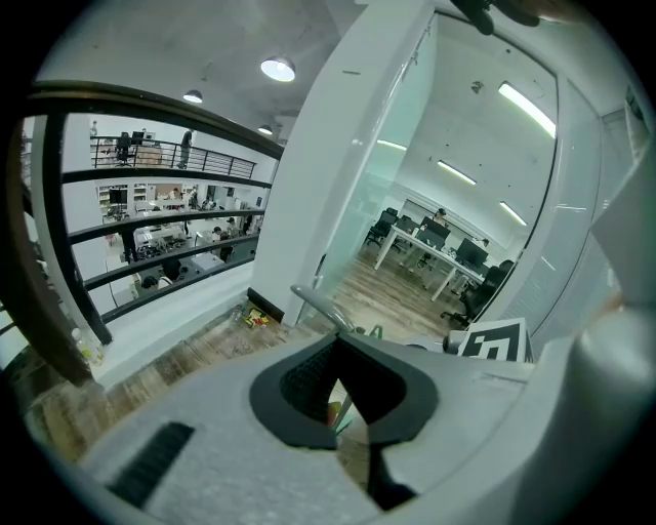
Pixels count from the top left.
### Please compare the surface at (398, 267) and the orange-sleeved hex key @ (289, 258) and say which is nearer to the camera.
No orange-sleeved hex key visible

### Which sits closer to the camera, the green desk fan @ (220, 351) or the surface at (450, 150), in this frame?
Not in view

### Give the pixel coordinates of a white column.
(328, 173)

